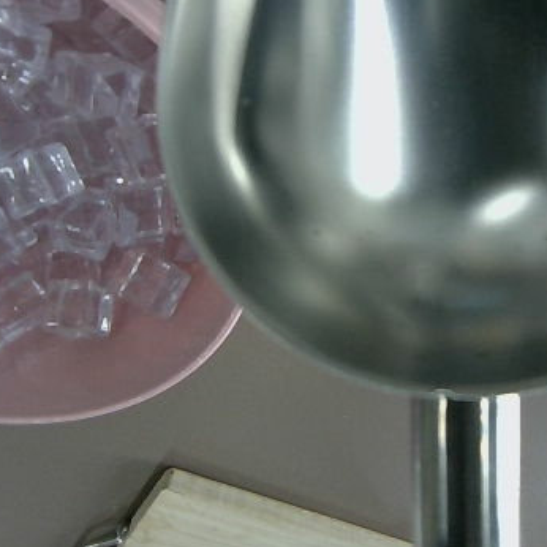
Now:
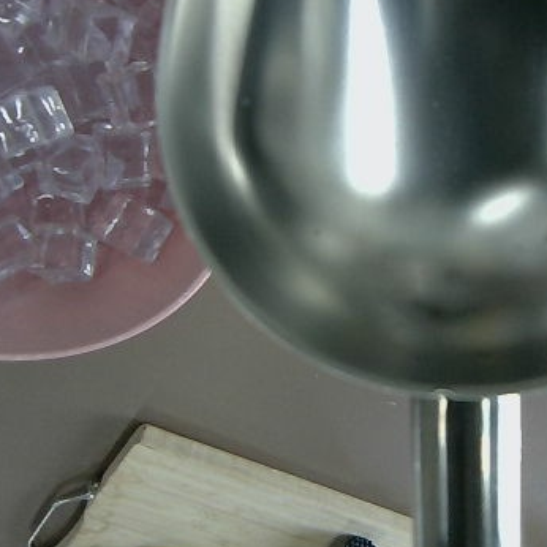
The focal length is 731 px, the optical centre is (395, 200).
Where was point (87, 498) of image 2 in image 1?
[117, 543]
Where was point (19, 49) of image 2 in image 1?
[25, 107]
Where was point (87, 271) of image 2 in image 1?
[104, 326]
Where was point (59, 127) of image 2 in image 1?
[69, 184]
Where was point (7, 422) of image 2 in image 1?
[33, 469]
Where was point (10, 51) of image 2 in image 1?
[16, 109]
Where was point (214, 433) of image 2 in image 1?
[241, 476]
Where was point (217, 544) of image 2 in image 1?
out of view
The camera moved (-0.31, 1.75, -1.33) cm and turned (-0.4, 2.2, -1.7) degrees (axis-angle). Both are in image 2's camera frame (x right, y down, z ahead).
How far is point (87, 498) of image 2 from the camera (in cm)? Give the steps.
Same point in image 1: (117, 543)
Lens distortion: small
Without the rotation = (117, 543) rotated by (0.4, -2.2, 1.7) degrees = (75, 533)
Disparity in y = 533 - 498 = 35 px
Pixels from centre = 533 - 200 = 333 px
Depth = (focal length * move down - pixels from centre * move ahead) / disparity = (731 * 1.75 - 333 * (-1.33)) / 35 = (1279.25 - (-442.89)) / 35 = 1722.14 / 35 = 49.2 cm
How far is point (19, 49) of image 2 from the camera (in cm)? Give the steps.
Same point in image 1: (25, 107)
Lens distortion: small
Without the rotation = (25, 107) rotated by (0.4, -2.2, 1.7) degrees = (-8, 88)
Disparity in y = 88 - 49 = 39 px
Pixels from centre = 88 - 200 = -112 px
Depth = (focal length * move down - pixels from centre * move ahead) / disparity = (731 * 1.75 - (-112) * (-1.33)) / 39 = (1279.25 - 148.96) / 39 = 1130.29 / 39 = 29.0 cm
